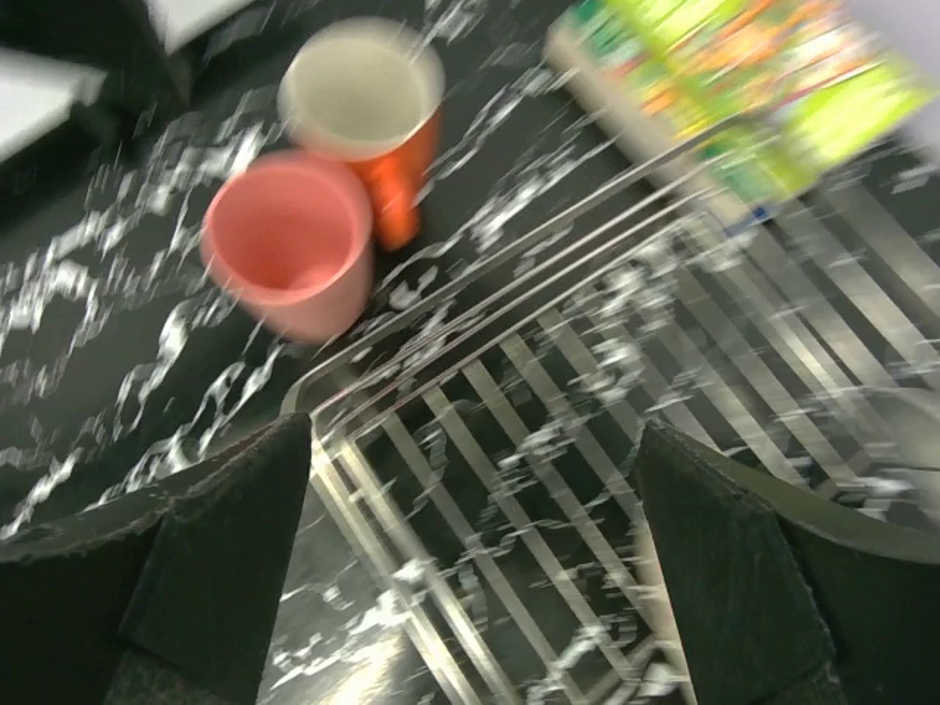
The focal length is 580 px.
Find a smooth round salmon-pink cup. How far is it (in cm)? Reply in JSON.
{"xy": [288, 226], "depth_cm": 34.1}
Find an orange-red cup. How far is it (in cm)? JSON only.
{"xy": [360, 94], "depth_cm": 36.1}
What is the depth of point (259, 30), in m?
0.447
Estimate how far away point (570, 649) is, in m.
0.340
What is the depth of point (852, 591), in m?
0.063
